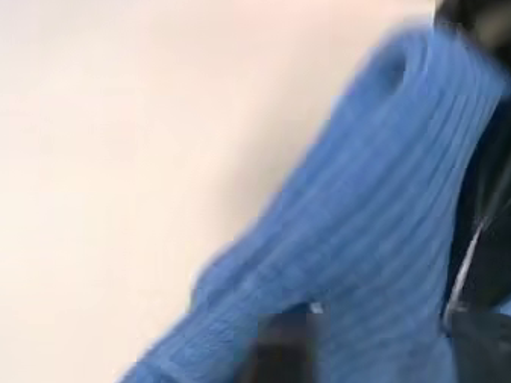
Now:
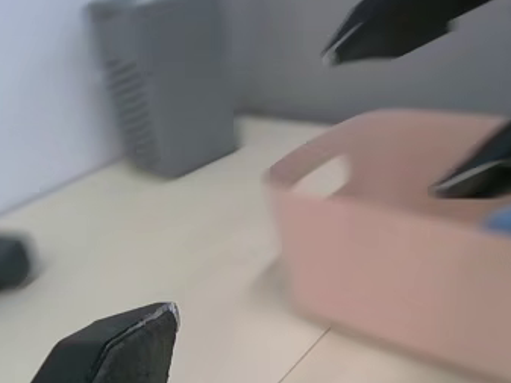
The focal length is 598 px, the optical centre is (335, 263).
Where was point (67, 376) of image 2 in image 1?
on the gripper
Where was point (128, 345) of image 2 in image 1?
on the gripper
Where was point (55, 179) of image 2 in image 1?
out of view
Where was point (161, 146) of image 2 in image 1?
out of view
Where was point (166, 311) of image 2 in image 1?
on the gripper
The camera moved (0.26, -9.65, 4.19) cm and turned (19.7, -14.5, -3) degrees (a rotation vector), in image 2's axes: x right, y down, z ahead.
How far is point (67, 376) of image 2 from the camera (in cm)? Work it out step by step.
Match in image 1: it moves with the camera, so can't triangulate
Depth by eye ~ 6.9 cm
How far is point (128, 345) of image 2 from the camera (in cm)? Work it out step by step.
Match in image 1: it moves with the camera, so can't triangulate
Depth by eye ~ 7.8 cm
